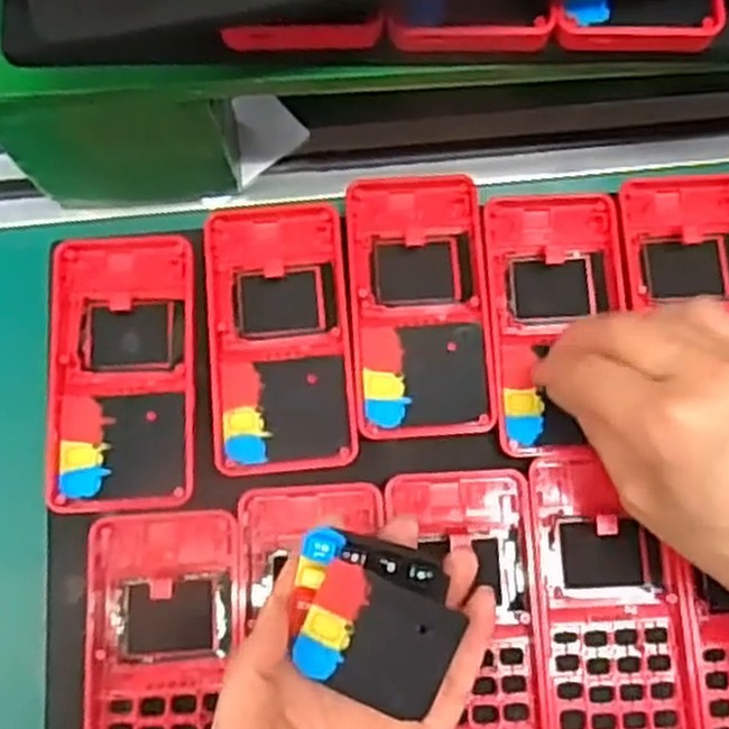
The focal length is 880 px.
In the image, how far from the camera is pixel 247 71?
338mm

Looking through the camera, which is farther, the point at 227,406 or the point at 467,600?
the point at 227,406

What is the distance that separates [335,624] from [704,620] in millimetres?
164

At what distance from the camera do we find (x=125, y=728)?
0.368 m

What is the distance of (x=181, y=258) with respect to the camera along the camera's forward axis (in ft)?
1.333

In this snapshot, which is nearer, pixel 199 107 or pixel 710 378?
pixel 710 378

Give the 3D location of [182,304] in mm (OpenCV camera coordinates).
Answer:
(-83, -28, 407)

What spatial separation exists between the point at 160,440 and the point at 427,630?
14.8cm

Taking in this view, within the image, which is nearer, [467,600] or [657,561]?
[467,600]

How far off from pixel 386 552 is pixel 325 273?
143mm

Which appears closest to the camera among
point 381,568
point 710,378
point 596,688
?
point 710,378

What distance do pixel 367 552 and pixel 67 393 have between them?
0.161 m

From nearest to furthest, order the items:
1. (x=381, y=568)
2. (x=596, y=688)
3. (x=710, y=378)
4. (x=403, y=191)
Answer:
(x=710, y=378), (x=381, y=568), (x=596, y=688), (x=403, y=191)

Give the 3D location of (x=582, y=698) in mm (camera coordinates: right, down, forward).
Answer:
(91, 140, 364)

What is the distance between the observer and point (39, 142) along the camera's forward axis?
37.7cm

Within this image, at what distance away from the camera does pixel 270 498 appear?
38.0 cm

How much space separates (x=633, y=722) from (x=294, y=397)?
19.9cm

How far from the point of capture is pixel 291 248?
16.19 inches

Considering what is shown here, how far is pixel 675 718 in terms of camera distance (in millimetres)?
361

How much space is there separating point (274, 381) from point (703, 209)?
221mm

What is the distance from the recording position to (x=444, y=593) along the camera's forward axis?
0.329 metres

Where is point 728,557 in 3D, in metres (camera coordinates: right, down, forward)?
(0.128, 0.068, 0.303)

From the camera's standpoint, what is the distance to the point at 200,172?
40.7cm
